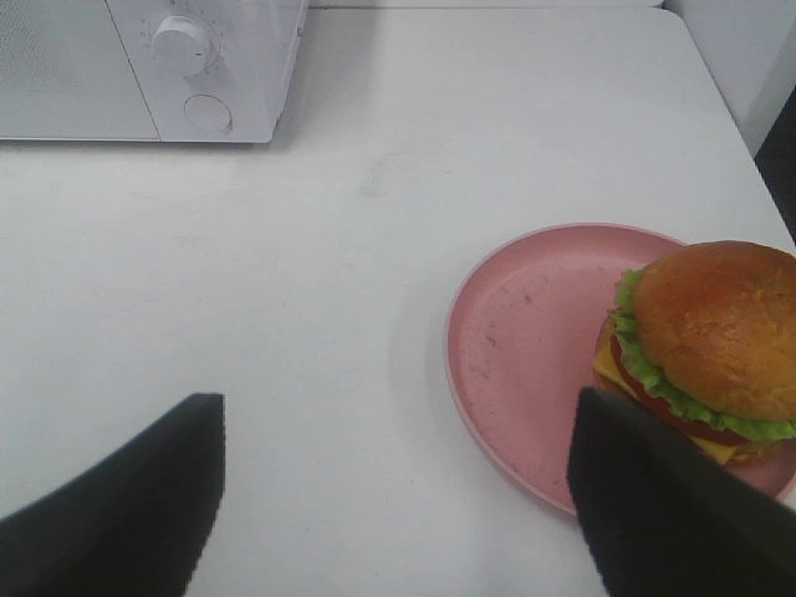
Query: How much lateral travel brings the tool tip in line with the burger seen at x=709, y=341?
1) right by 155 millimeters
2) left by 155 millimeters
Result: 1) right by 155 millimeters
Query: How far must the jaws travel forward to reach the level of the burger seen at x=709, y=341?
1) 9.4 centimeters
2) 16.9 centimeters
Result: 2) 16.9 centimeters
